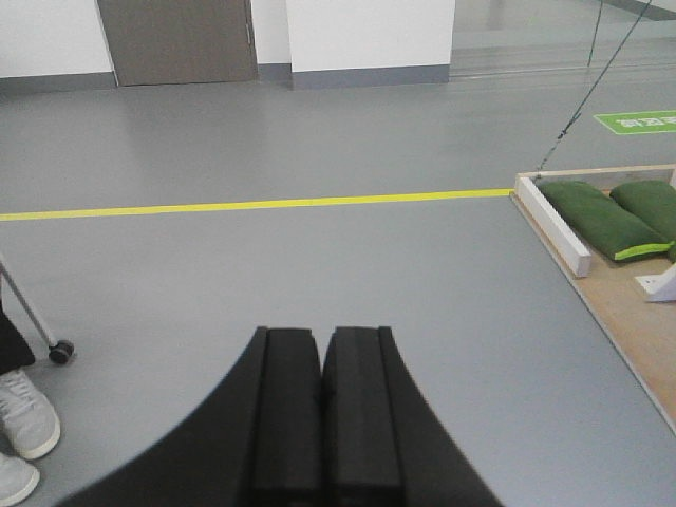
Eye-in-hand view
Prompt: Along the viewing direction, how far away is the spot at pixel (169, 205)?
Response: ~205 cm.

Prompt: Would you say the grey room door @ (174, 40) sits under 670 cm away from the camera?
Response: Yes.

Prompt: what depth is the spot at pixel (285, 473) at
Response: ~9 cm.

Prompt: Estimate, in the real 3D scene, the distance from the grey room door @ (174, 40) to the spot at pixel (141, 348).
Response: ~248 cm.

Prompt: Camera-to-spot at pixel (85, 49) range?
Response: ~332 cm.

Prompt: How far is the spot at pixel (141, 348) from where the picture was taken?
Response: ~139 cm.

